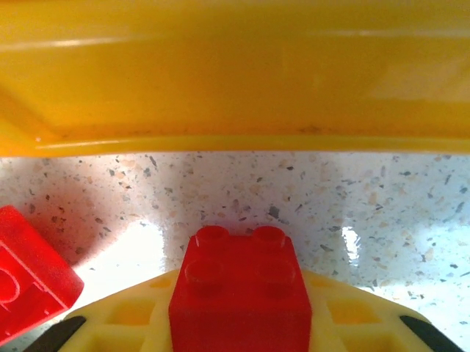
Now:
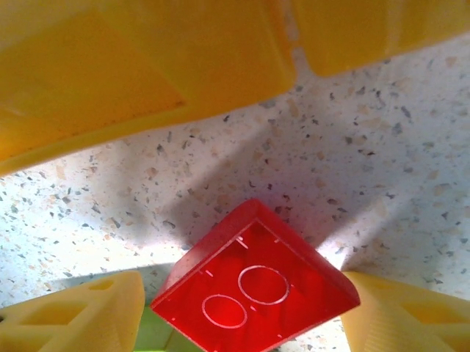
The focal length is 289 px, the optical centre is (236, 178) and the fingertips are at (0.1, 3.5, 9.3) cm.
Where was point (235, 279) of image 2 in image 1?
out of view
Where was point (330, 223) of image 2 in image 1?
[97, 239]
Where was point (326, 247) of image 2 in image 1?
[94, 259]
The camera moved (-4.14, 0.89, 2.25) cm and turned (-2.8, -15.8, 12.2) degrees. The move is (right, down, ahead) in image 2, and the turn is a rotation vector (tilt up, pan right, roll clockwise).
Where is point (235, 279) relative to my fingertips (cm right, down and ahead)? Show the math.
Same point in image 1: out of view, so can't triangulate
Depth by eye ≈ 7.4 cm
Right of the camera = (x − centre x) × depth ÷ focal length = (235 − 236) × 7.4 ÷ 289 = 0.0 cm
Down from the camera = (y − centre y) × depth ÷ focal length = (279 − 178) × 7.4 ÷ 289 = 2.6 cm
Offset = (right, down, depth) − fingertips = (0.0, 2.6, 7.4) − (0.1, 3.5, 9.3) = (-0.1, -0.9, -1.9) cm
Would the fingertips close on that exact spot? maybe
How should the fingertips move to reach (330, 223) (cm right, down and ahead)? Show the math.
Same point in image 1: (97, 239)
Lens distortion: small
Corrected for the turn = (97, 239) rotated by (2.8, 15.8, -12.2) degrees = (199, 238)
Shift in x = 199 − 330 = -131 px
Pixels from centre = 199 − 236 = -37 px
Depth = (focal length × move right − pixels from centre × move ahead) ÷ shift = (289 × (-4.14) − (-37) × 2.25) ÷ (-131) = (-1196.46 − (-83.25)) ÷ (-131) = -1113.21 ÷ (-131) = 8.5 cm
Right of the camera = (x − centre x) × depth ÷ focal length = (330 − 236) × 8.5 ÷ 289 = 2.8 cm
Down from the camera = (y − centre y) × depth ÷ focal length = (223 − 178) × 8.5 ÷ 289 = 1.3 cm
Offset = (right, down, depth) − fingertips = (2.8, 1.3, 8.5) − (0.1, 3.5, 9.3) = (2.7, -2.2, -0.8) cm
Would the fingertips close on that exact spot? no
